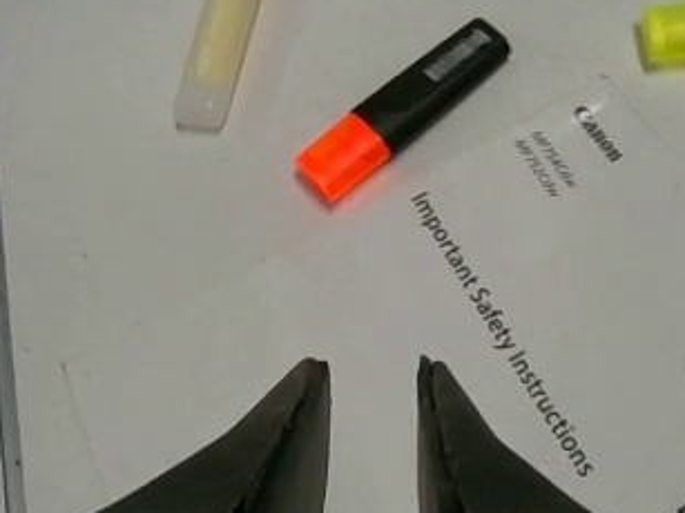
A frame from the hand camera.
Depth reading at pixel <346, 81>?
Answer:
396 millimeters.
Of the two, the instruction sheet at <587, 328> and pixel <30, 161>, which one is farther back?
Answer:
Pixel <30, 161>.
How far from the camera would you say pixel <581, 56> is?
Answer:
380 millimeters.
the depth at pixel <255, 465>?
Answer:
99 millimeters.
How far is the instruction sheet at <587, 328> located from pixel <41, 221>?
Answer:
241 millimeters.
